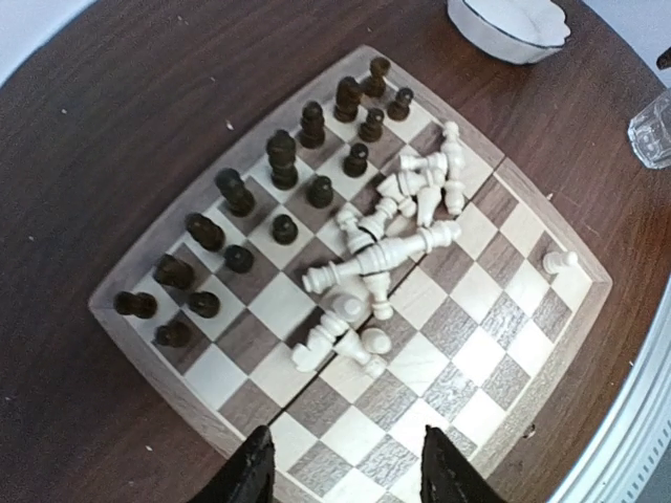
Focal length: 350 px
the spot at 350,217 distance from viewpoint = 21.2 centimetres
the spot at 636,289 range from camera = 26.8 centimetres
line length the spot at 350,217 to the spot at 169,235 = 11.7 centimetres
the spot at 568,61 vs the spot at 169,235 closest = The spot at 169,235
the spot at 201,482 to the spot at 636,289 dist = 41.9 centimetres
